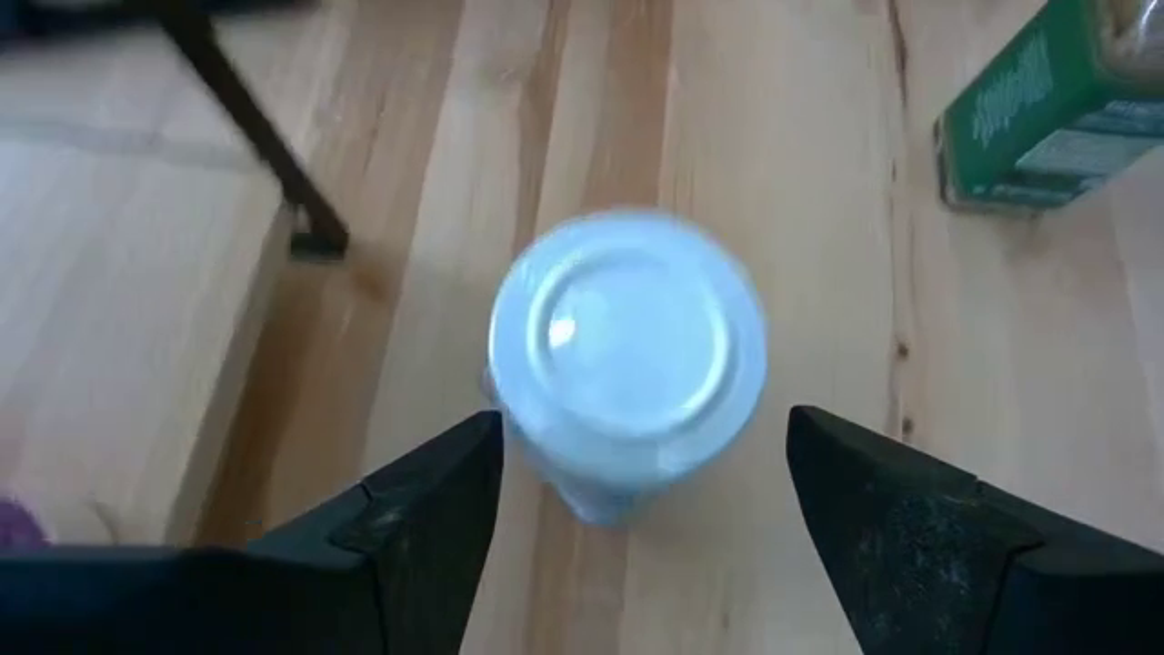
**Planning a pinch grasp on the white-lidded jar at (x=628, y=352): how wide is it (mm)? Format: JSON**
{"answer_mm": 47}

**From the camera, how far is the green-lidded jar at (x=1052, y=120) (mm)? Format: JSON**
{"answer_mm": 177}

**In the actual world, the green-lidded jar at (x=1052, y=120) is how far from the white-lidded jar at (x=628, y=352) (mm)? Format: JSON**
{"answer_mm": 173}

